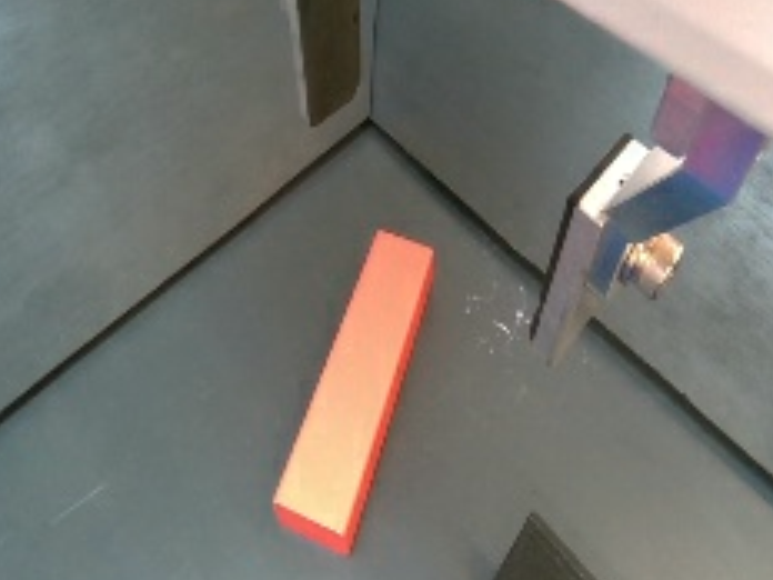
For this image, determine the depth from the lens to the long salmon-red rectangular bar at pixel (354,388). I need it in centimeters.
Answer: Roughly 29 centimeters from the viewpoint.
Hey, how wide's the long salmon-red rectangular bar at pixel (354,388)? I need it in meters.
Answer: Around 0.04 meters, I'd say.
